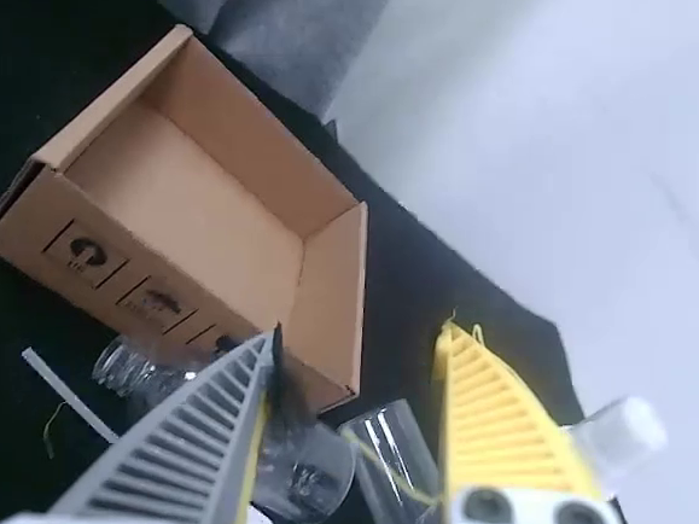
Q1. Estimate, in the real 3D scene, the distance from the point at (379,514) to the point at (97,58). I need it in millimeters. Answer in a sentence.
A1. The real-world distance between the point at (379,514) and the point at (97,58) is approximately 296mm.

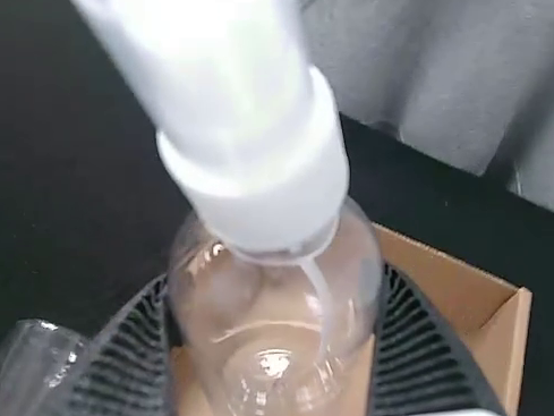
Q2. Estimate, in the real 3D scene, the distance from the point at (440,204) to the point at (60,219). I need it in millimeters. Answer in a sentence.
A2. The real-world distance between the point at (440,204) and the point at (60,219) is approximately 230mm.

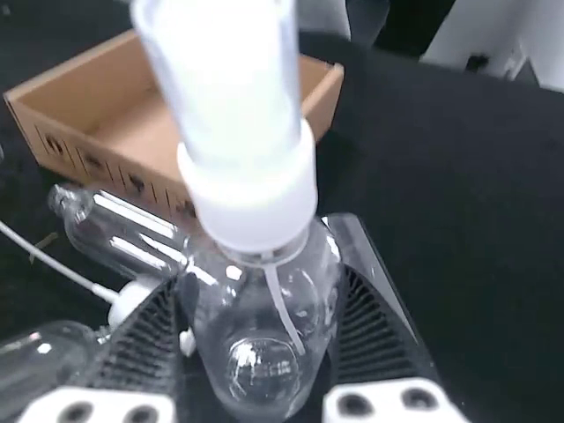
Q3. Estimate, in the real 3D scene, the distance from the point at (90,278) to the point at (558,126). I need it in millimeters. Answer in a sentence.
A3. The real-world distance between the point at (90,278) and the point at (558,126) is approximately 347mm.

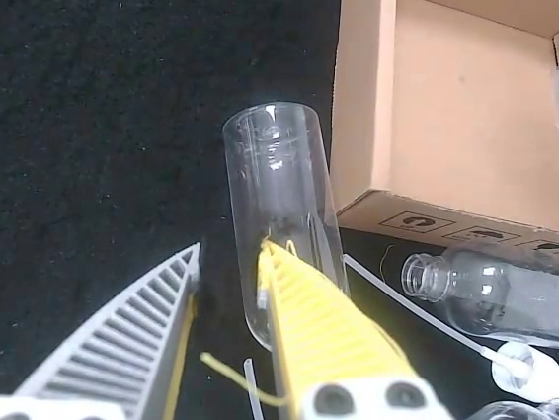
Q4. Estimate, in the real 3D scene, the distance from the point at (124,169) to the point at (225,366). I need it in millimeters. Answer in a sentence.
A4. The real-world distance between the point at (124,169) and the point at (225,366) is approximately 93mm.

